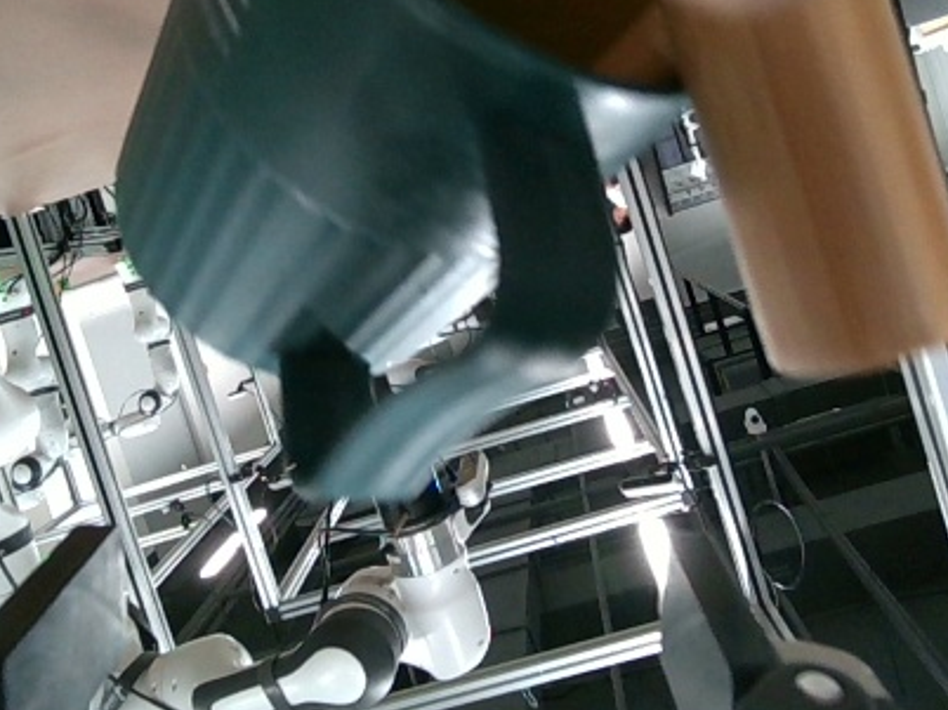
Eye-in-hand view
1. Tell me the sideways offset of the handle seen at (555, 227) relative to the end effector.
2.3 centimeters to the right
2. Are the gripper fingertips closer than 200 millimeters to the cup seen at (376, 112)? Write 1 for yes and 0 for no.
1
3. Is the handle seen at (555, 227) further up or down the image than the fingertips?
up
